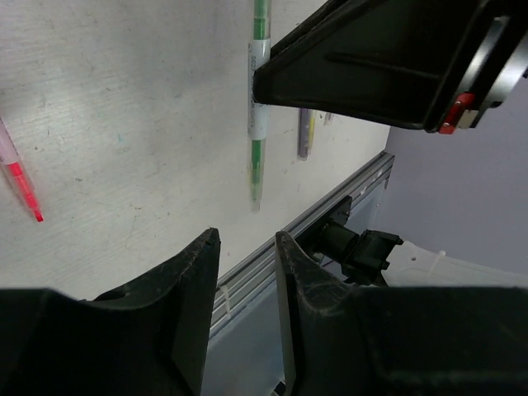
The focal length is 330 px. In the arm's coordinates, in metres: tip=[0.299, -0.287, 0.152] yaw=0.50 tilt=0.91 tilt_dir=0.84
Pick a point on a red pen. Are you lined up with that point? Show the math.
Red pen: pixel (15, 173)
Going straight down, the gripper lands at: (97, 151)
Offset right in the picture ≈ -0.051 m
Offset up in the picture ≈ 0.007 m (measured in the arm's xy plane; from this camera angle, the point appears below the landing spot)
Picture right, in the arm's axes = (cos(yaw), sin(yaw)) = (cos(0.50), sin(0.50)) = (0.878, 0.479)
Picture up, in the arm's axes = (-sin(yaw), cos(yaw)) = (-0.479, 0.878)
Move = offset right · picture right + offset up · picture up = -0.051 · (0.878, 0.479) + 0.007 · (-0.479, 0.878) = (-0.048, -0.018) m
New position = tip + move = (0.299, -0.287) + (-0.048, -0.018) = (0.251, -0.305) m
Distance to move = √((-0.048)² + (-0.018)²) = 0.051 m
Lined up (within 0.02 m)? 0.051 ≥ 0.02, so no
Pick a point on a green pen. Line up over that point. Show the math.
Green pen: pixel (259, 45)
Going straight down, the gripper lands at: (97, 151)
Offset right in the picture ≈ 0.030 m
Offset up in the picture ≈ 0.075 m
Picture right, in the arm's axes = (cos(yaw), sin(yaw)) = (cos(0.50), sin(0.50)) = (0.878, 0.479)
Picture up, in the arm's axes = (-sin(yaw), cos(yaw)) = (-0.479, 0.878)
Move = offset right · picture right + offset up · picture up = 0.030 · (0.878, 0.479) + 0.075 · (-0.479, 0.878) = (-0.010, 0.080) m
New position = tip + move = (0.299, -0.287) + (-0.010, 0.080) = (0.289, -0.207) m
Distance to move = √((-0.010)² + 0.080²) = 0.081 m
Already lined up (within 0.02 m)? 0.081 ≥ 0.02, so no
